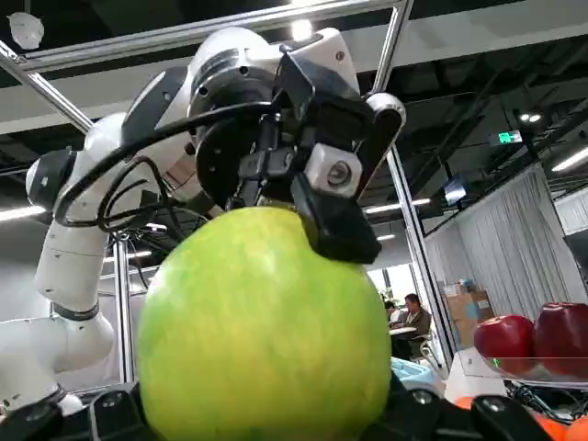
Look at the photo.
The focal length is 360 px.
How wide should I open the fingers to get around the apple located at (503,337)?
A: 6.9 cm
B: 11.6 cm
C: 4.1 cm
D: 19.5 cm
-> A
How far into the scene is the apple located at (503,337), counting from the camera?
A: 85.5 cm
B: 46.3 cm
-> B
